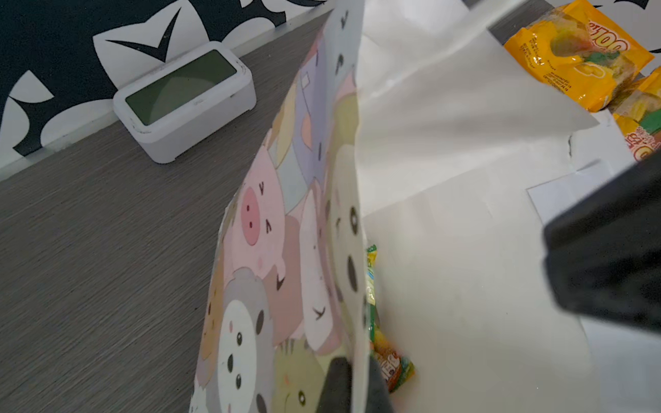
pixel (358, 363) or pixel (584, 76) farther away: pixel (584, 76)
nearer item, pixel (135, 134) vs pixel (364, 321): pixel (364, 321)
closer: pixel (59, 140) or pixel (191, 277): pixel (191, 277)
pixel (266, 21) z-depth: 48 cm
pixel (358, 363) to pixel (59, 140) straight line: 48 cm
